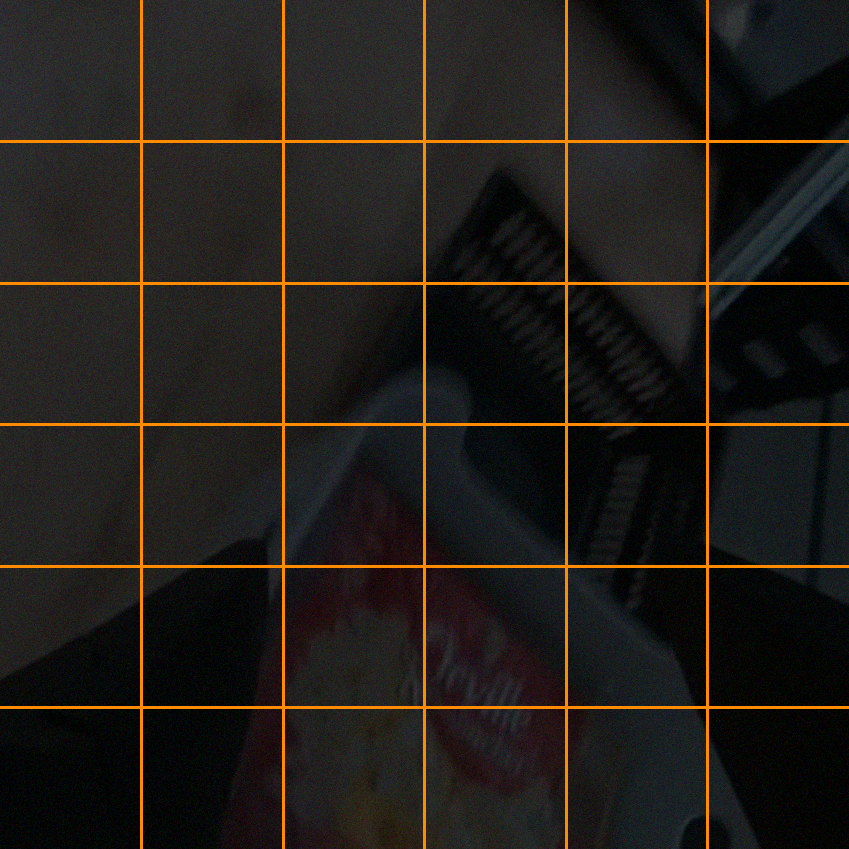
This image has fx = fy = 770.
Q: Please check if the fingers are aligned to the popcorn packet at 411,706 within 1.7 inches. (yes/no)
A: No
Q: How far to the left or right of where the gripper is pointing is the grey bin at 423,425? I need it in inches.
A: Left: 0.1 inches
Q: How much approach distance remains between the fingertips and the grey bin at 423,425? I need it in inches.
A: 3.8 inches
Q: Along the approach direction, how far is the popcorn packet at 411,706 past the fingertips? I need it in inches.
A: 3.1 inches
